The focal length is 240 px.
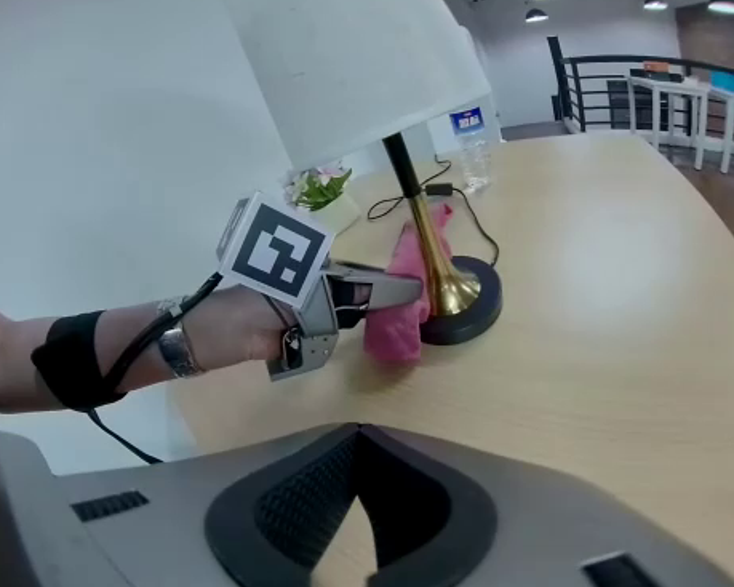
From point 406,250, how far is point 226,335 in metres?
0.197

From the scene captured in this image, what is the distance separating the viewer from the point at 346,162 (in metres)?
0.963

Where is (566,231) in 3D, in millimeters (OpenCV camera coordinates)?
(296, -94, 291)

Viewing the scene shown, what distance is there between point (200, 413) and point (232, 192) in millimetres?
577

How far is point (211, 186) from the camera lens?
56.0 centimetres

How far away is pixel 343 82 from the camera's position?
4.00 inches

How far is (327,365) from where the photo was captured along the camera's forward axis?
307 millimetres

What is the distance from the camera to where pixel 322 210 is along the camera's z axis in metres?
0.576

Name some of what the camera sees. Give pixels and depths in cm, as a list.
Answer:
- cloth (398,314): 25.2 cm

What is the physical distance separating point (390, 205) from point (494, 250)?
343 millimetres

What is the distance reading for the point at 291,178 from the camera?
1.694ft

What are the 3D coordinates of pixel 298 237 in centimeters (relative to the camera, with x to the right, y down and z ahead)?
(-4.9, -4.1, 16.7)

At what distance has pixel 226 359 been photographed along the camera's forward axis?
0.624 ft

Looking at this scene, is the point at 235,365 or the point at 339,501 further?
the point at 235,365

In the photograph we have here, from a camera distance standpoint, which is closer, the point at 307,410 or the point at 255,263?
the point at 255,263

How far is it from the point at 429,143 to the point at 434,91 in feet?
3.847

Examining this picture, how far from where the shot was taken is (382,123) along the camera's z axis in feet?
0.362

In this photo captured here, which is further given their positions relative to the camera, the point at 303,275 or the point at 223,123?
the point at 223,123
